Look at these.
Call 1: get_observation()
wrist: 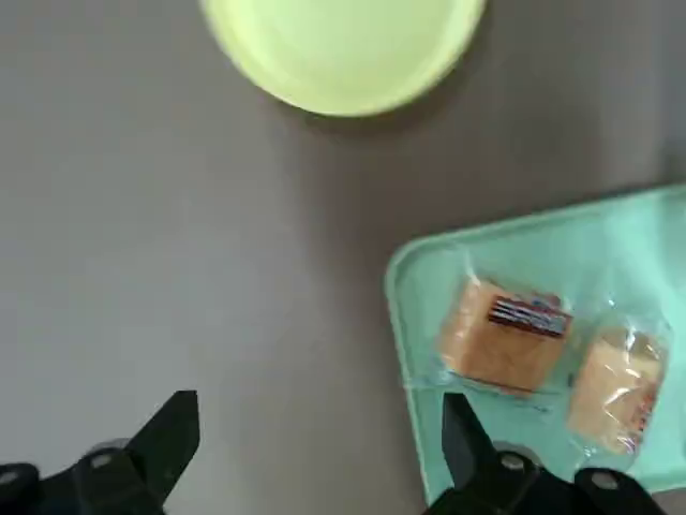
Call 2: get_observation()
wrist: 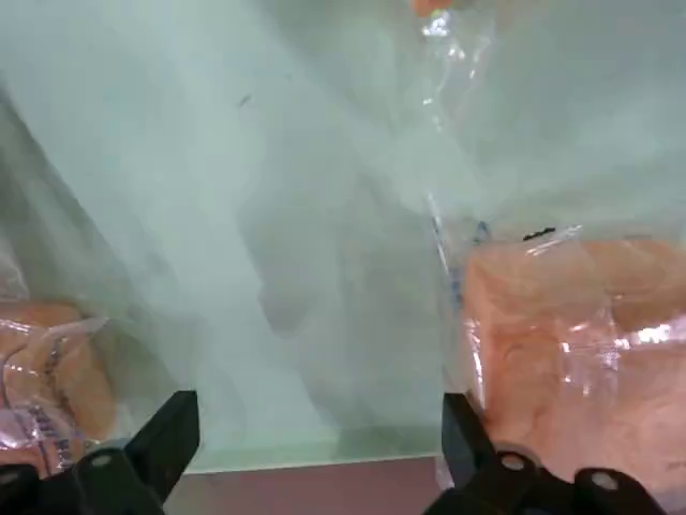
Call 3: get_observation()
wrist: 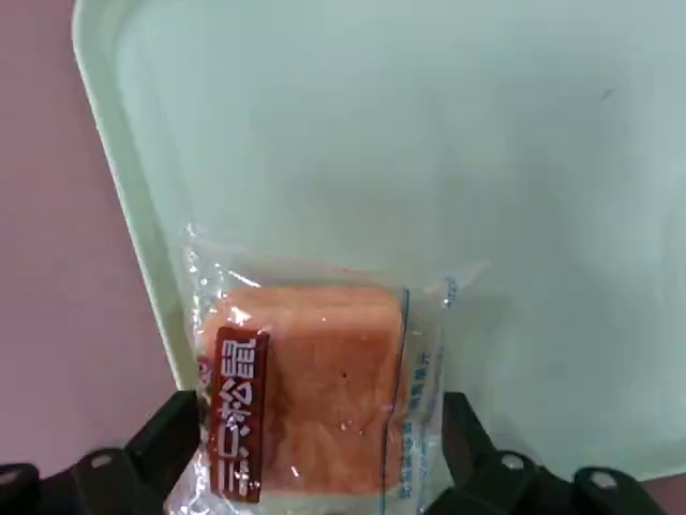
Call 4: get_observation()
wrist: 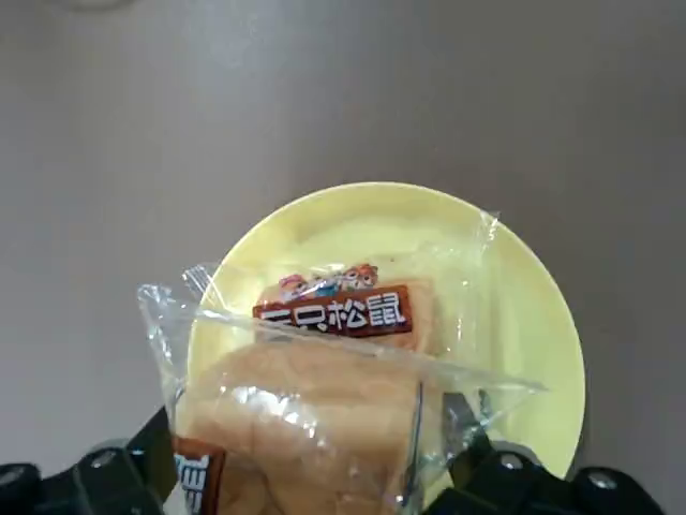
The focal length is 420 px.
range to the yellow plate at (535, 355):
19.4 cm.
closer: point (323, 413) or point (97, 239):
Point (323, 413).
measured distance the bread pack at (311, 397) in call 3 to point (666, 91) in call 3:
18.7 cm.
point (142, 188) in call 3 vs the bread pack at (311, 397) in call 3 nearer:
The bread pack at (311, 397) in call 3.
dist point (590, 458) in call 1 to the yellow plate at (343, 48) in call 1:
39.9 cm.
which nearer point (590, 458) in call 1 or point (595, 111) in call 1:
Point (595, 111) in call 1.
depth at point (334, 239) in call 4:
21.2 cm.
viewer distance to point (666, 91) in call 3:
17.0 cm.
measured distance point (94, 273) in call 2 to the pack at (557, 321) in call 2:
18.0 cm.
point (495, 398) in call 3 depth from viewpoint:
18.9 cm.
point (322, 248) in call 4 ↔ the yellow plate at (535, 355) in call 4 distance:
11.5 cm.
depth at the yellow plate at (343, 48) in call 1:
29.2 cm.
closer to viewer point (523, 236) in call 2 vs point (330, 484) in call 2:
Point (523, 236) in call 2.
